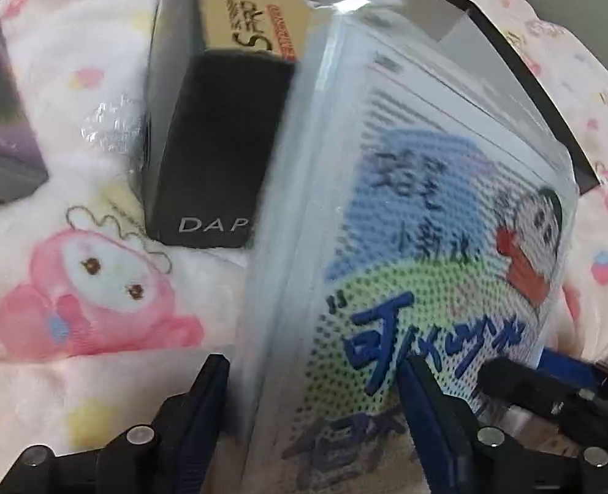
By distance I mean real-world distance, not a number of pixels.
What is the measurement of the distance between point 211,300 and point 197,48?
109mm

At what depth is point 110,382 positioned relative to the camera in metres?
0.115

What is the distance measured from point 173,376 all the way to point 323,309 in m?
0.071

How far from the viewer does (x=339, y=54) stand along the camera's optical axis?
84mm

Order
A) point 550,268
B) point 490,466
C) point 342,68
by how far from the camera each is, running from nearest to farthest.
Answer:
point 490,466, point 342,68, point 550,268

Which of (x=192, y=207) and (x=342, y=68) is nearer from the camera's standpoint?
(x=342, y=68)

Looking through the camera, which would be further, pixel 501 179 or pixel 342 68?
pixel 501 179

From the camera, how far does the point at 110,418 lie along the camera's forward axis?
106mm

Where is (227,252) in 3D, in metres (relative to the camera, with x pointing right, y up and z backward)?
(-0.038, -0.003, -0.184)

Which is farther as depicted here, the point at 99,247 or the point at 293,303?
the point at 99,247

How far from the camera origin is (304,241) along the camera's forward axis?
0.296ft

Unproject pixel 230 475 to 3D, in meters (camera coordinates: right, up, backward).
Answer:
(-0.022, -0.065, -0.093)

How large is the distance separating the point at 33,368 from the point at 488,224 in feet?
0.573

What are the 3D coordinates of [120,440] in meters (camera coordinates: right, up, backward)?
(-0.040, -0.041, -0.066)

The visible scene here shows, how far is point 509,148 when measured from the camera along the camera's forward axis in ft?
0.405

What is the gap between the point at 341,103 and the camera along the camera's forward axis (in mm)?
87

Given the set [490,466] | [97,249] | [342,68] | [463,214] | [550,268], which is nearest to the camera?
[490,466]

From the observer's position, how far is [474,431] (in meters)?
0.073

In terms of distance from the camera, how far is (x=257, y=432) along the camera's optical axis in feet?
0.298

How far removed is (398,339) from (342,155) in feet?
0.188

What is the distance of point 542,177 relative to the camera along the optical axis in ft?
0.458

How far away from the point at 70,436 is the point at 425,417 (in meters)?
0.111

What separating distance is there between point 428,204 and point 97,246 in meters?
0.124
